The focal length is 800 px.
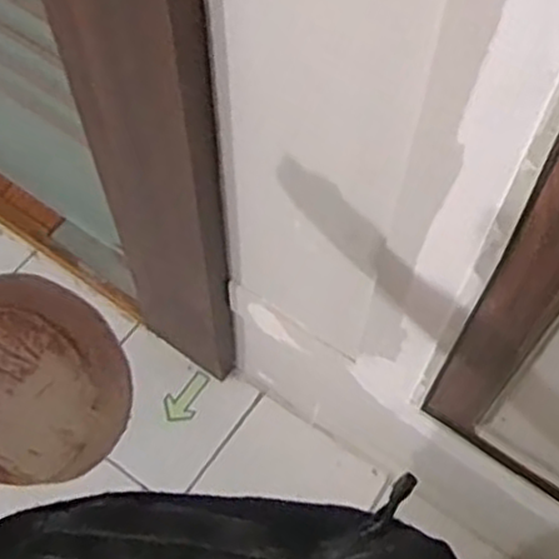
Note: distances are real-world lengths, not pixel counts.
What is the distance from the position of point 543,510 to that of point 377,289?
26.02 inches

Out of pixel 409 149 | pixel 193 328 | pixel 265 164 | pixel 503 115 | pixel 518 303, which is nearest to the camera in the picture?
pixel 503 115

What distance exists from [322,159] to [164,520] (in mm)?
550

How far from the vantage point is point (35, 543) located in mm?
396

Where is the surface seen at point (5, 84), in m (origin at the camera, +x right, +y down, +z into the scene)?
(-0.714, -0.508, 2.067)

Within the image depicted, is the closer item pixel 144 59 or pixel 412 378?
pixel 144 59

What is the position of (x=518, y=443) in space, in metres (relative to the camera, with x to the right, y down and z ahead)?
(0.322, 0.220, 1.092)

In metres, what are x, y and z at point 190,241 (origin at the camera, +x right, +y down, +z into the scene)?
(-0.137, -0.058, 1.240)

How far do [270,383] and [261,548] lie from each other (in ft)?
3.91

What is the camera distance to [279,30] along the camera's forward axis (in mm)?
766

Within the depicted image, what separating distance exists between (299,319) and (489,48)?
2.357 feet

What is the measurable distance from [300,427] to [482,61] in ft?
3.64

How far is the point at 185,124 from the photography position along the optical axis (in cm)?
94.3

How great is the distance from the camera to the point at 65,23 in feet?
3.01

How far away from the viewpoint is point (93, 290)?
1760 mm

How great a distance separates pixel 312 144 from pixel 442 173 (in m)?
0.18

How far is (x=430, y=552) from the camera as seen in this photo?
0.36 m

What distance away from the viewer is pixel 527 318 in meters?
0.85

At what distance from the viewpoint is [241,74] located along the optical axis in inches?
33.66

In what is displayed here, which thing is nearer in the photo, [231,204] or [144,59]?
[144,59]

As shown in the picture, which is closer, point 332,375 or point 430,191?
point 430,191

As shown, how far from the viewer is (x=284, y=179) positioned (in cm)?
96.0

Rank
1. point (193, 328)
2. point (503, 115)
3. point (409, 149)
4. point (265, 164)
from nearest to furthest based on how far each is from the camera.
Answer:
point (503, 115) → point (409, 149) → point (265, 164) → point (193, 328)
